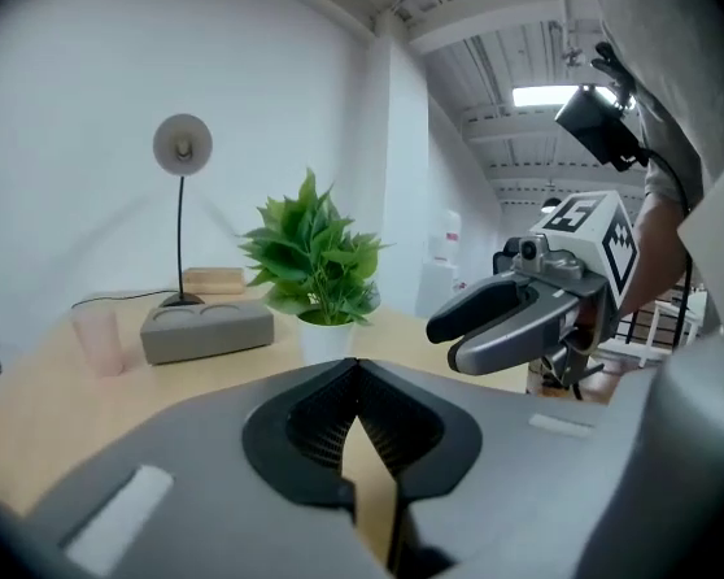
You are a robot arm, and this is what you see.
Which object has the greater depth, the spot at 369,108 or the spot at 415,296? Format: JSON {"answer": "spot at 415,296"}
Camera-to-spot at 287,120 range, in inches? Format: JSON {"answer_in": 26}
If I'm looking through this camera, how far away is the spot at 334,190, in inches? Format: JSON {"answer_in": 37}
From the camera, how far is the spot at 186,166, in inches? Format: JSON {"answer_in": 12}
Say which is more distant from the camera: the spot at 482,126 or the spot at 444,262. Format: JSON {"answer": "spot at 482,126"}
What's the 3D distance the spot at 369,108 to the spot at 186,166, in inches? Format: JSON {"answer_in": 42}
